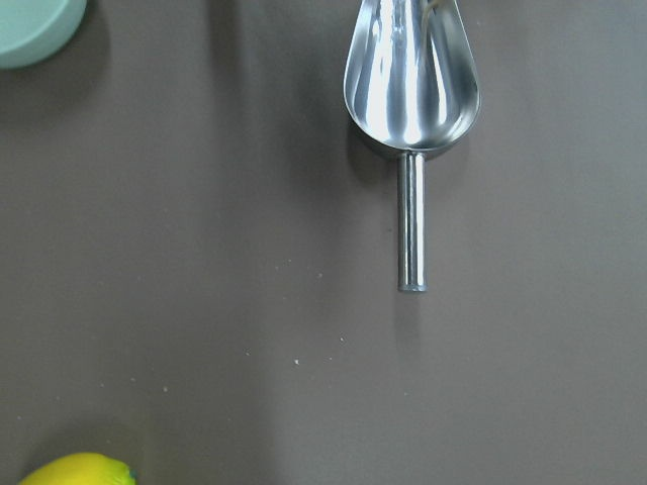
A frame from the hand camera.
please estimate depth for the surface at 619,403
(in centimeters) 34.9 cm
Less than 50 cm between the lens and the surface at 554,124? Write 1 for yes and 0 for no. 1
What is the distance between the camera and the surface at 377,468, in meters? 0.338 m
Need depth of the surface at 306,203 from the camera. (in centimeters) 35.8 cm
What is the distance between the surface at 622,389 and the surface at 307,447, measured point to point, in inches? 9.4 in
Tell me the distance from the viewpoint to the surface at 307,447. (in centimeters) 33.8 cm
